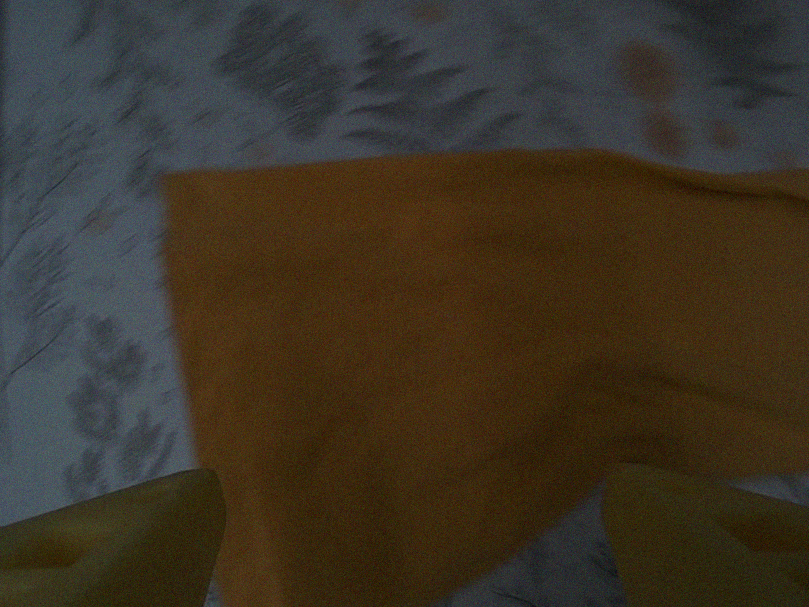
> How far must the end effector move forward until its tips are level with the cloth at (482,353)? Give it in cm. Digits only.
11.2
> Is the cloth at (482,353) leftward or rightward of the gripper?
right
